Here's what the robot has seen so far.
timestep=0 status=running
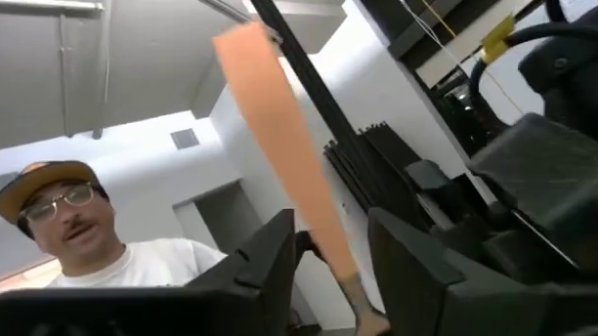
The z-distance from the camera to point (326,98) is 2.2 ft.
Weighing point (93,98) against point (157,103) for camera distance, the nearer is point (93,98).
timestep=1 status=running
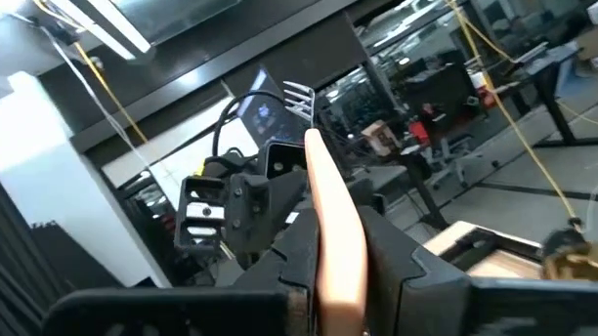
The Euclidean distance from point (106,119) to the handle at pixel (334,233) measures 12.4 ft.
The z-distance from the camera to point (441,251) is 2.3 ft.
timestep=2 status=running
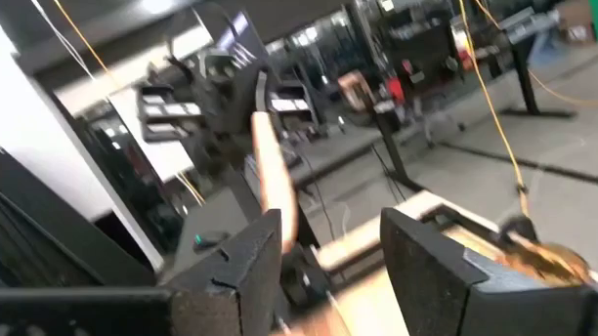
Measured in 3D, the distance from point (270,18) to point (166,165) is 5.9 ft.
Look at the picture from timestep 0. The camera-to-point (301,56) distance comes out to 2.2 ft.
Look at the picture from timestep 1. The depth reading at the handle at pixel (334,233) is 0.3 ft.
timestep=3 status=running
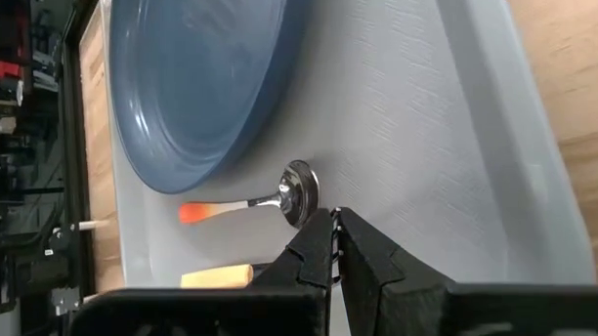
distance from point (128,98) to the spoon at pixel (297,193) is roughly 0.7 ft
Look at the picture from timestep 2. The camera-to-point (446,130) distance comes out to 11.2 ft.
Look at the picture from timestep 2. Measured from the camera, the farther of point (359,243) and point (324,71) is point (324,71).
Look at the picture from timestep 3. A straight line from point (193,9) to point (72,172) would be 1.3 ft long.
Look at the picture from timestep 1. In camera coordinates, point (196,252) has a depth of 0.7 ft.
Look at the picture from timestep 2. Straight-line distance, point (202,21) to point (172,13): 0.9 ft.
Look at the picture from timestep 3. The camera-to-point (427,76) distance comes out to 0.4 ft.
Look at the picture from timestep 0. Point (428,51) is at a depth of 10.7 ft.
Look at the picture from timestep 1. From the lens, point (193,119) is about 11.0 ft away.
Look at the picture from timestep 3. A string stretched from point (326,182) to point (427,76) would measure 0.2 ft.
